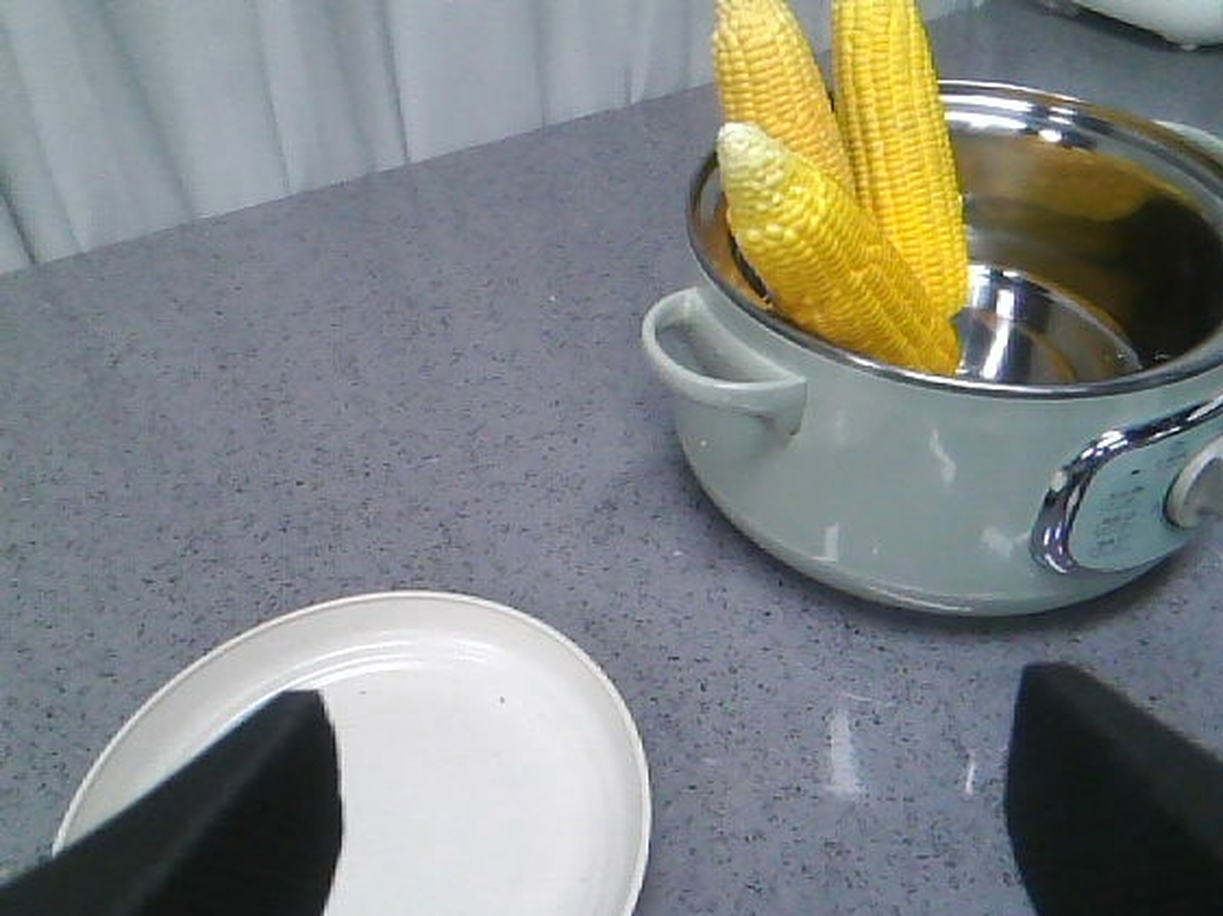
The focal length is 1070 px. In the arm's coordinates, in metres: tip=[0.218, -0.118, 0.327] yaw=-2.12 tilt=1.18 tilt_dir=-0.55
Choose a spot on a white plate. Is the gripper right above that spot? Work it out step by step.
White plate: pixel (438, 808)
Going straight down, the gripper lands: below the image
Error right in the image ≈ -0.078 m
Error up in the image ≈ 0.128 m
Image right, in the arm's axes = (cos(yaw), sin(yaw)) = (cos(-2.12), sin(-2.12)) = (-0.522, -0.853)
Image up, in the arm's axes = (-sin(yaw), cos(yaw)) = (0.853, -0.522)
Move = error right × image right + error up × image up = -0.078 × (-0.522, -0.853) + 0.128 × (0.853, -0.522) = (0.150, 0.000) m
Goal = tip + move = (0.218, -0.118) + (0.150, 0.000) = (0.368, -0.118) m
Length of the move = √(0.150² + 0.000²) = 0.150 m
Lined up (within 0.02 m)? 0.150 ≥ 0.02, so no
